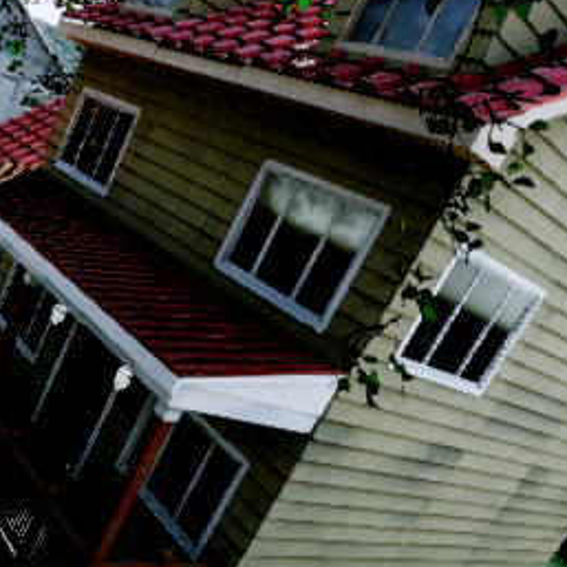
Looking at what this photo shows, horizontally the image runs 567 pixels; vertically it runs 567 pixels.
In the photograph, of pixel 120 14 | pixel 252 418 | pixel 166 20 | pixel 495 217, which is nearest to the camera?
pixel 252 418

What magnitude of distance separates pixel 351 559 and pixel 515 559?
15.0 feet

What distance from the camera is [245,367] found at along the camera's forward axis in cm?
647

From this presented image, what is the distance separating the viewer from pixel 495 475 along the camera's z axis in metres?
10.3

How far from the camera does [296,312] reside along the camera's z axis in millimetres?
7858

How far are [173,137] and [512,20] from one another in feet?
14.8

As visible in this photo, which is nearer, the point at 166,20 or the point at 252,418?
the point at 252,418

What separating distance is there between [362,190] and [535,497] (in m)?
6.47

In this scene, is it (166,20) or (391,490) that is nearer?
(391,490)

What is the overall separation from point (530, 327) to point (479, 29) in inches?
137

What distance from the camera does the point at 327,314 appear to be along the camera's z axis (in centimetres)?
759

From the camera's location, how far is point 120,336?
21.1 ft

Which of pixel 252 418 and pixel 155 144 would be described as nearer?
pixel 252 418

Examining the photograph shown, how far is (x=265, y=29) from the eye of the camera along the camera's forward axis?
9.74 m

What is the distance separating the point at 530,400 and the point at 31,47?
39385 millimetres

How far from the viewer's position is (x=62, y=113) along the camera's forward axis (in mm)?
12513

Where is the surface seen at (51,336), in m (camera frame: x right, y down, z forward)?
(-3.76, 0.84, 11.00)

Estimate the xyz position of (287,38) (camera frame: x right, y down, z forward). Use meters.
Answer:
(-0.05, -2.87, 9.24)

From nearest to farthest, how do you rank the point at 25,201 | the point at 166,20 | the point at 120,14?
the point at 25,201 < the point at 166,20 < the point at 120,14

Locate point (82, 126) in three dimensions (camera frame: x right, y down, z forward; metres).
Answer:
(-3.44, -2.62, 12.05)

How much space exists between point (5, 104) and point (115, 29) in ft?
109

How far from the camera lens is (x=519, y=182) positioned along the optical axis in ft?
20.2

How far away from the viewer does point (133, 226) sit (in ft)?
33.7
